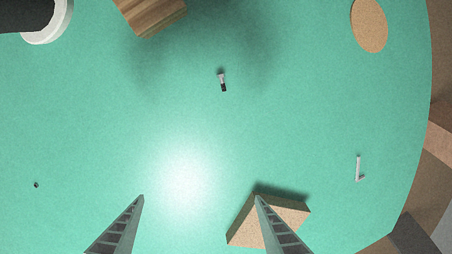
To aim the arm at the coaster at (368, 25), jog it 251 mm right and 208 mm up.
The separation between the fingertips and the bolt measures 137 mm.
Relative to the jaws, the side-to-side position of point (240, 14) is 47 mm right.
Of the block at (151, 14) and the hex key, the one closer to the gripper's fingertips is the block.
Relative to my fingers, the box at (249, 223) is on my right.
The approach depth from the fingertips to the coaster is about 104 mm.
